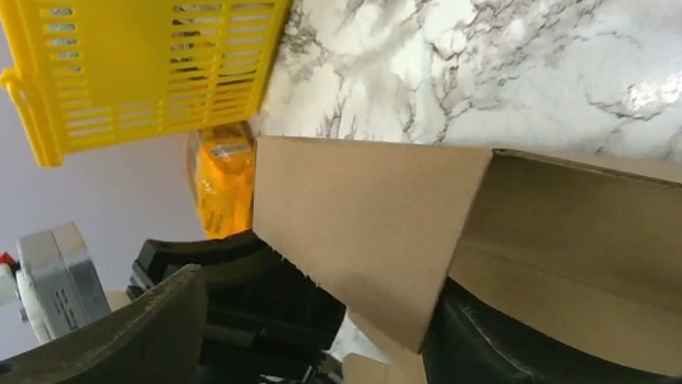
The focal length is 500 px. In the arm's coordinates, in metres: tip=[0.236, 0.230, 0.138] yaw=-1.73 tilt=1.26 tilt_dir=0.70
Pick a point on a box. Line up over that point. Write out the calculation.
Box: at (604, 253)
Going straight down, the gripper lands at: (594, 234)
Gap right in the image ≈ 0.005 m
Gap up in the image ≈ -0.006 m
Image right, in the arm's axes = (cos(yaw), sin(yaw)) = (cos(-1.73), sin(-1.73)) = (-0.159, -0.987)
Image up, in the arm's axes = (-sin(yaw), cos(yaw)) = (0.987, -0.159)
Move = gap right × image right + gap up × image up = 0.005 × (-0.159, -0.987) + (-0.006) × (0.987, -0.159) = (-0.007, -0.004) m
Goal = tip + move = (0.236, 0.230) + (-0.007, -0.004) = (0.229, 0.226) m
Distance to move = √((-0.007)² + (-0.004)²) = 0.008 m
Lined up to begin with (within 0.02 m)? 0.008 < 0.02, so yes
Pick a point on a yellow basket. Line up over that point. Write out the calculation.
Yellow basket: at (143, 9)
Going straight down, the gripper lands at: (594, 234)
Gap right in the image ≈ -0.317 m
Gap up in the image ≈ 0.130 m
Image right, in the arm's axes = (cos(yaw), sin(yaw)) = (cos(-1.73), sin(-1.73)) = (-0.159, -0.987)
Image up, in the arm's axes = (-sin(yaw), cos(yaw)) = (0.987, -0.159)
Move = gap right × image right + gap up × image up = -0.317 × (-0.159, -0.987) + 0.130 × (0.987, -0.159) = (0.179, 0.292) m
Goal = tip + move = (0.236, 0.230) + (0.179, 0.292) = (0.415, 0.522) m
Distance to move = √(0.179² + 0.292²) = 0.342 m
Lined up to begin with (within 0.02 m)? 0.342 ≥ 0.02, so no
